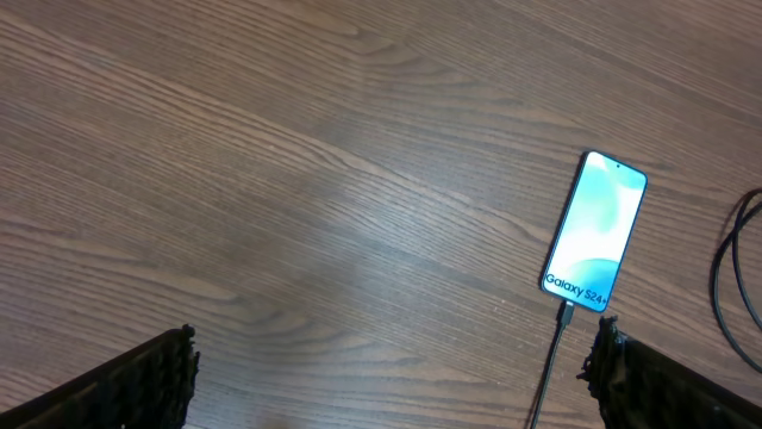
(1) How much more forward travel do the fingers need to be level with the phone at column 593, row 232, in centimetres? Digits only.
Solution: 27.9
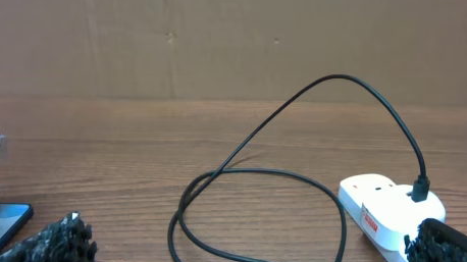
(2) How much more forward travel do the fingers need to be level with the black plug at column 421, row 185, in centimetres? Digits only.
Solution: 16.4
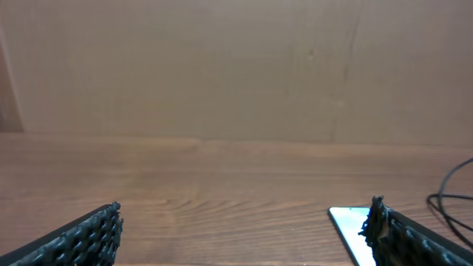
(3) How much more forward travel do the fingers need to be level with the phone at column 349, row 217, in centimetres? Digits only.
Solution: 20.9
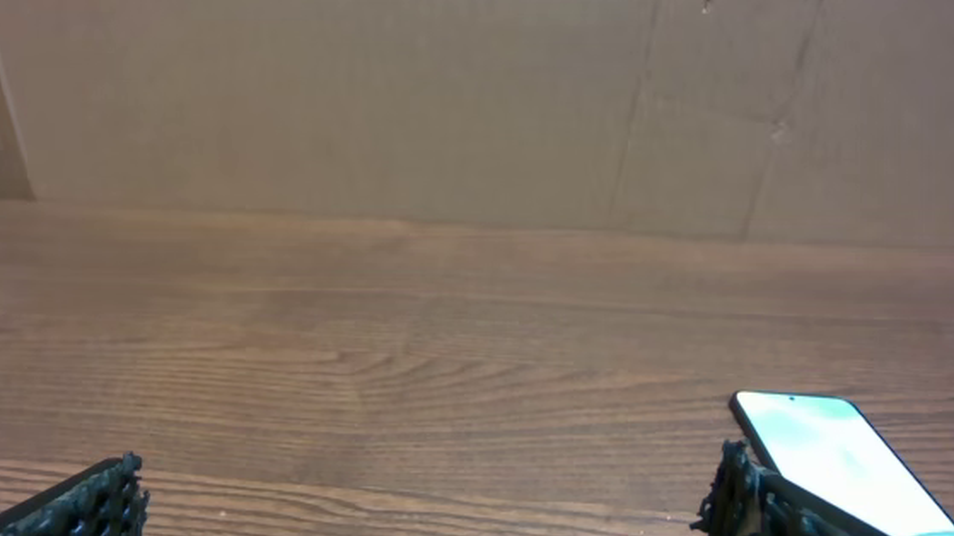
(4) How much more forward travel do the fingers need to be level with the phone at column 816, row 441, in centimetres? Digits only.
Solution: 18.5
